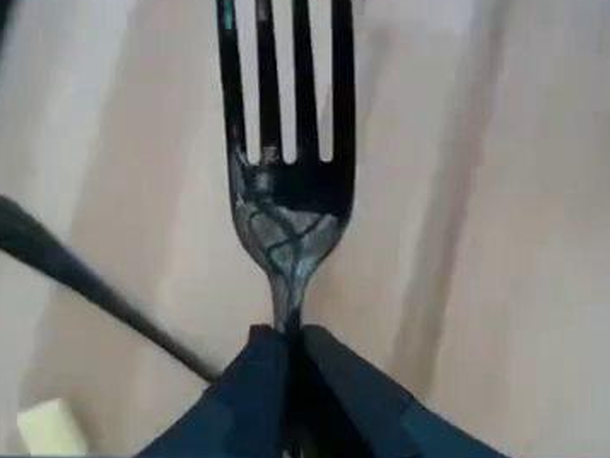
> Which is the more distant of the black fork at (291, 192) and the spot at pixel (385, 35)?
The spot at pixel (385, 35).
> What's the spatial distance between the black fork at (291, 192) and the spot at pixel (125, 175)? Use millimetres.
Approximately 133 mm.
> In the actual world, the spot at pixel (113, 187) is how far from the spot at pixel (499, 91)? Use millimetres.
Approximately 149 mm.
> Where along the depth axis is the spot at pixel (470, 161), counting from the camera? Use millimetres.
Approximately 205 mm.
> Determine whether the spot at pixel (125, 175) is positioned farther from the camera than the spot at pixel (279, 217). Reply YES or NO.
YES.
